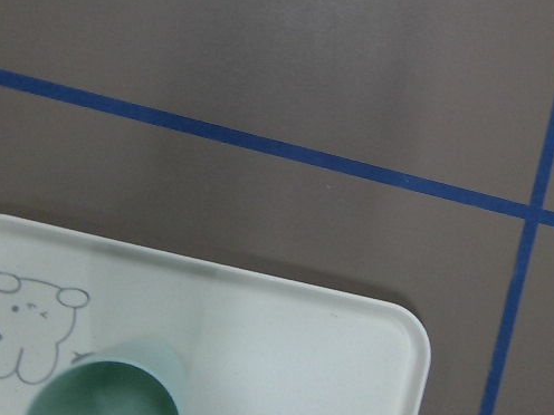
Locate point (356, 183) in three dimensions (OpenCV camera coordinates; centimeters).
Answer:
(5.3, -1.6, 33.6)

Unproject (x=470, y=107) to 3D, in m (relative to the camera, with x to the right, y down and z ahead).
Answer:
(0.131, -0.068, 0.341)

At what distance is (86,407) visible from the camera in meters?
0.321

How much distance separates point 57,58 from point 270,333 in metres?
0.218

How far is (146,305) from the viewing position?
1.070 ft

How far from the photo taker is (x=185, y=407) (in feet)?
1.077

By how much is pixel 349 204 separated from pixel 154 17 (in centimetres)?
17.3

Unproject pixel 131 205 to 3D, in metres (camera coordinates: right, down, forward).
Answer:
(-0.091, -0.001, 0.327)

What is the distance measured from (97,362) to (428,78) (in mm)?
278

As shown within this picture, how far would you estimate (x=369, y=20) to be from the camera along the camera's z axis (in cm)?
33.6

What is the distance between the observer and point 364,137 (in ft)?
1.104

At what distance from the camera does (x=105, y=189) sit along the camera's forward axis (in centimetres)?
32.7

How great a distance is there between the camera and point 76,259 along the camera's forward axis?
32.3 cm

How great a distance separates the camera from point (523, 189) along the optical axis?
0.343m

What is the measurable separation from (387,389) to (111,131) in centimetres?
24.2

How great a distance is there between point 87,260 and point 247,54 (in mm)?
164

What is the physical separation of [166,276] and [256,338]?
69 mm

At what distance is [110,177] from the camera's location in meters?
0.327
